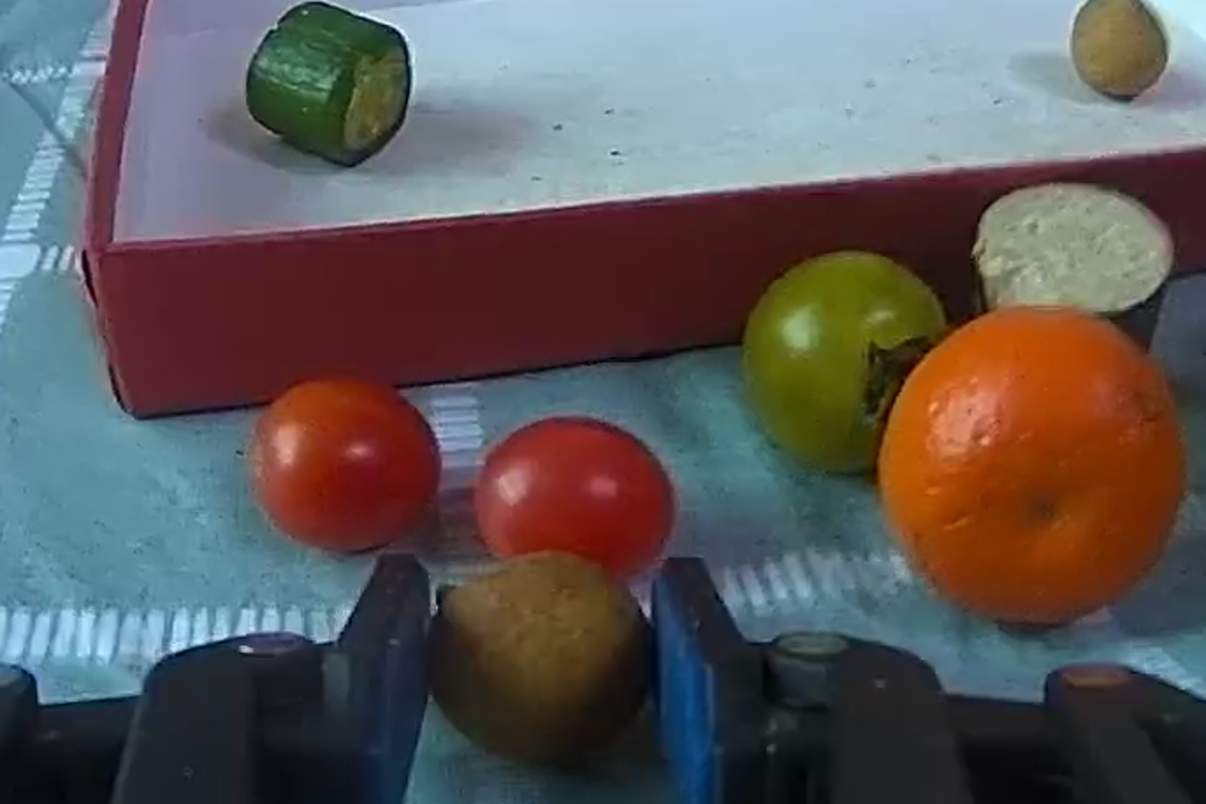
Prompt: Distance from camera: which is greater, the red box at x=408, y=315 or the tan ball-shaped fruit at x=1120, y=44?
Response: The tan ball-shaped fruit.

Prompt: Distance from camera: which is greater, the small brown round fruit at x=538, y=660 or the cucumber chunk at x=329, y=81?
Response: The cucumber chunk.

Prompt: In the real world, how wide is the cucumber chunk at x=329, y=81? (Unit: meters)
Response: 0.036 m.

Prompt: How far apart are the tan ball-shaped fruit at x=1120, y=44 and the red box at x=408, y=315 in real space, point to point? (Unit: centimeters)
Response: 21.2 cm.

